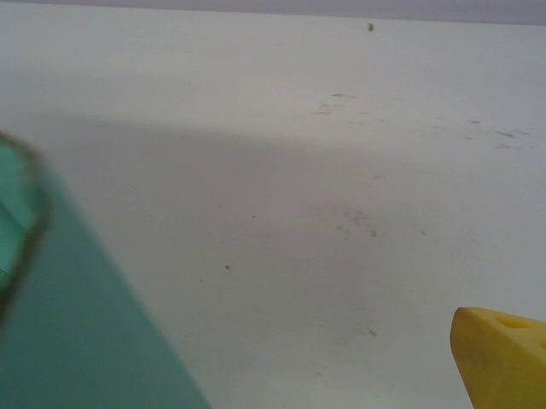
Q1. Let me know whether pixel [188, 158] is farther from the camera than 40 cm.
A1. No

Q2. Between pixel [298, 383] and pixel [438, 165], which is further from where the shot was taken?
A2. pixel [438, 165]

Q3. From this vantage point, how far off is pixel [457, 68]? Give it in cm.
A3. 33.1

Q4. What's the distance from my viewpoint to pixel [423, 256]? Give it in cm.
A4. 22.7

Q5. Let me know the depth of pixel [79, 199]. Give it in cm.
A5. 26.4

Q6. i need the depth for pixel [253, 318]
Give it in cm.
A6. 21.0

